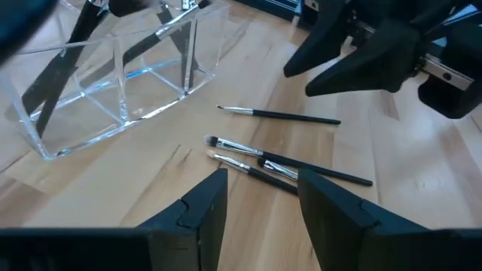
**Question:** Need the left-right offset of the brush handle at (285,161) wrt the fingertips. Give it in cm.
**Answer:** 2.6 centimeters to the right, more or less.

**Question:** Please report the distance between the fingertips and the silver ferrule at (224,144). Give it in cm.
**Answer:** approx 10.5 centimeters

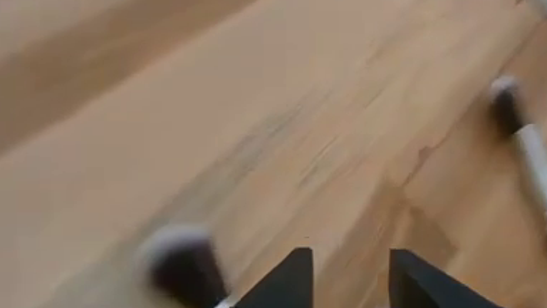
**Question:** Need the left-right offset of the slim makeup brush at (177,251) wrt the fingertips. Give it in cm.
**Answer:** 5.3 centimeters to the left, more or less.

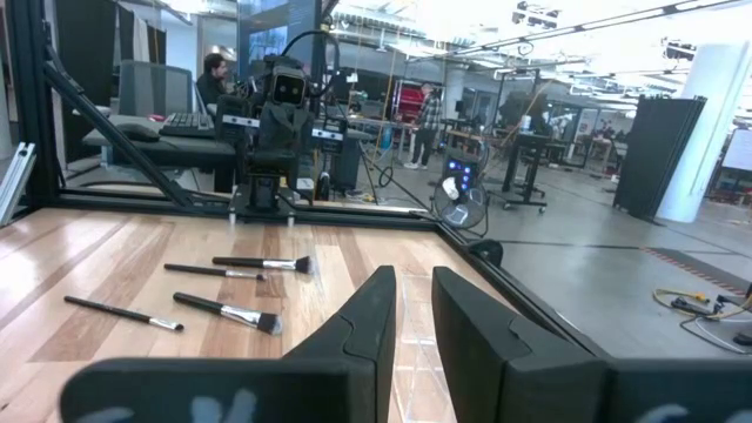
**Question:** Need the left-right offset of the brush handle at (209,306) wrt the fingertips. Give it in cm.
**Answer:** 19.9 centimeters to the left, more or less.

